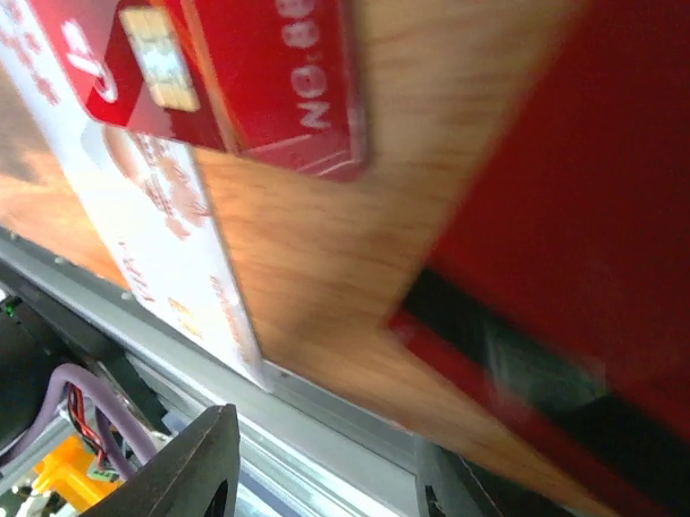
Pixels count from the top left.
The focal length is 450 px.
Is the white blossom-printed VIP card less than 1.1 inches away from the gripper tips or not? No.
